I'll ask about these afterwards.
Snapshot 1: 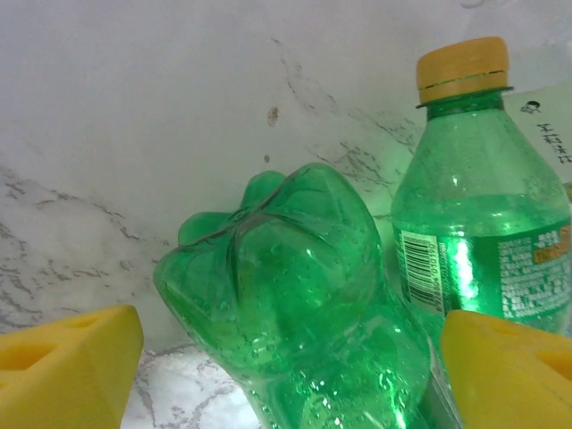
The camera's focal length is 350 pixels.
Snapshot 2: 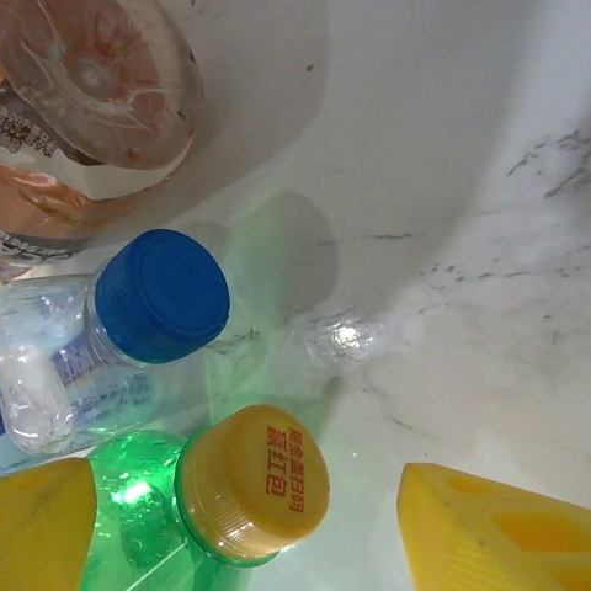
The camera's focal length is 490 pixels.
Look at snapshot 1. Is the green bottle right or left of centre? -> Right.
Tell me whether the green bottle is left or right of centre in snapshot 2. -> Left.
